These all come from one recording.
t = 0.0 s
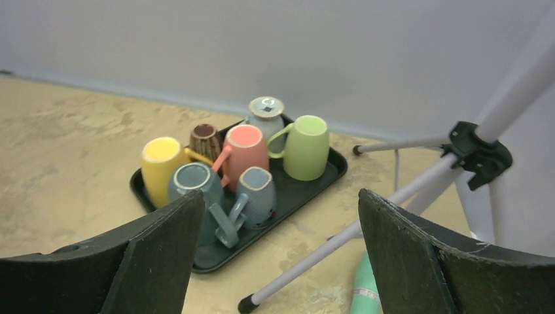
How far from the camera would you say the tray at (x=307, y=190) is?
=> approx. 518 millimetres
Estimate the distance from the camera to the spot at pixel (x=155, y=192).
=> approx. 444 millimetres
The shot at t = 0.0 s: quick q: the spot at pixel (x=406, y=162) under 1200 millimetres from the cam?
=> yes
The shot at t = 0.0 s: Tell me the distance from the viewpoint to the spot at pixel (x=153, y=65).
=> approx. 648 millimetres
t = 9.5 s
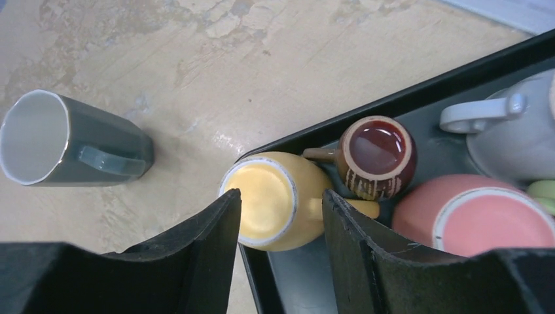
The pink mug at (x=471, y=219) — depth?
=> approx. 146 millimetres
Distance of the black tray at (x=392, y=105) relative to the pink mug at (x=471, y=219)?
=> approx. 128 millimetres
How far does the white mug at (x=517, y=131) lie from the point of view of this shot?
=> approx. 183 millimetres
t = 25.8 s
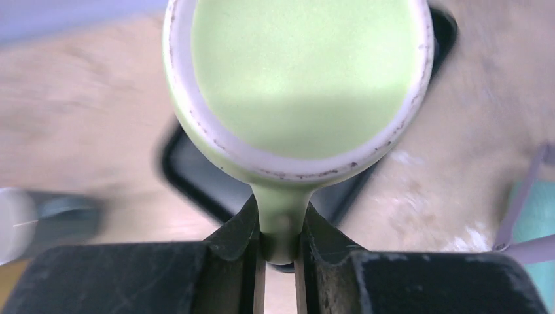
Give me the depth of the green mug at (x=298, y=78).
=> approx. 75 millimetres
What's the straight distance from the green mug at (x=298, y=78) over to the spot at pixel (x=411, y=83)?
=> approx. 31 millimetres
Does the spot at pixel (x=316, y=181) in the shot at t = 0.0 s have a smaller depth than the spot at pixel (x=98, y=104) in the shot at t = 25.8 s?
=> no
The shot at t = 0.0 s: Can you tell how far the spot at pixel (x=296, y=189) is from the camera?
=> approx. 517 millimetres
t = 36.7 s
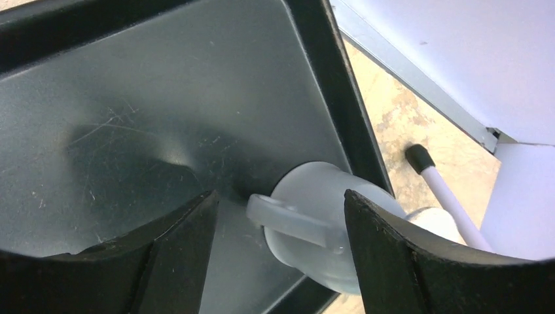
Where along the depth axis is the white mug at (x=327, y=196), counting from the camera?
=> approx. 180 millimetres
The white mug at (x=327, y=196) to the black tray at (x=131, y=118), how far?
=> approx. 123 millimetres
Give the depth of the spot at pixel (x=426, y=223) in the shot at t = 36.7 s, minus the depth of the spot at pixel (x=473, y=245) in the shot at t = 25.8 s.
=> -133 millimetres
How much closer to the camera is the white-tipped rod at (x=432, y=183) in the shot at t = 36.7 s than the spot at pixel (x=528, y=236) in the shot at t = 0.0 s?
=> 148 millimetres
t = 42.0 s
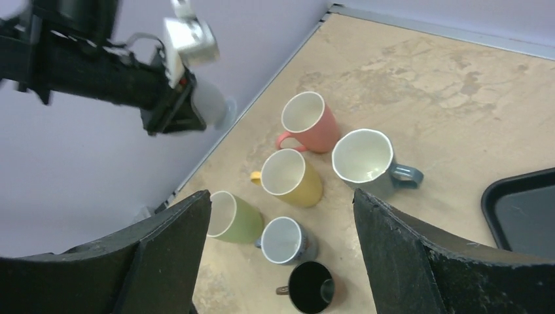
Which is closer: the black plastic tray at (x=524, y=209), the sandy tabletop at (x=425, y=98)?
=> the black plastic tray
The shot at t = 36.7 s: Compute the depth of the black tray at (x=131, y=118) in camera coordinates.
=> approx. 154 millimetres
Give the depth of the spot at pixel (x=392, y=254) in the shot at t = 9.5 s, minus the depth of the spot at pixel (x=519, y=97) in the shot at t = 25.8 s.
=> -230 millimetres
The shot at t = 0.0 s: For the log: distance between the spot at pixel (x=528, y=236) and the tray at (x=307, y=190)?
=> approx. 332 millimetres
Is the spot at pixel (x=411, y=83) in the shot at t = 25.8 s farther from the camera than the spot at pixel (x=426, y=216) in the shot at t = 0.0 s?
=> no
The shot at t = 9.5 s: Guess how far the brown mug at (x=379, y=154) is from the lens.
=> approx. 180 millimetres
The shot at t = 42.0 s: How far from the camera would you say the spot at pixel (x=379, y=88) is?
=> approx. 553 millimetres
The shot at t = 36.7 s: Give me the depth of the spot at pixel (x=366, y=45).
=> approx. 247 millimetres
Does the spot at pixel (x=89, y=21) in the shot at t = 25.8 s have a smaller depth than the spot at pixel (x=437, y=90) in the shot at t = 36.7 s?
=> no
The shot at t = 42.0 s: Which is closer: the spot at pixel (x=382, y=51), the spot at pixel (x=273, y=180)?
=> the spot at pixel (x=273, y=180)
